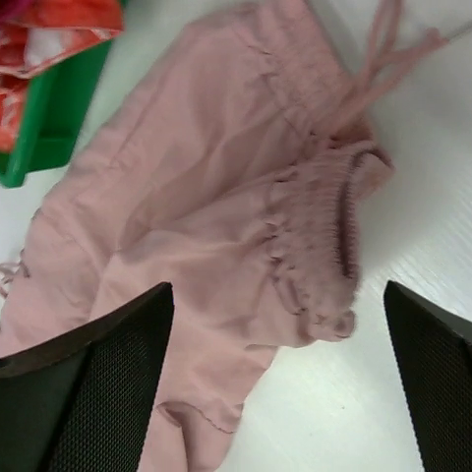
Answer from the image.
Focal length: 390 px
Q1. To slide the looped drawstring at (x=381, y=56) away from the centre of the photo, which side of it should you push on, right or left?
A1. left

Q2. With pixel x growing to the right, is the looped drawstring's x-coordinate larger or smaller than the gripper's in the camera image?
A2. larger

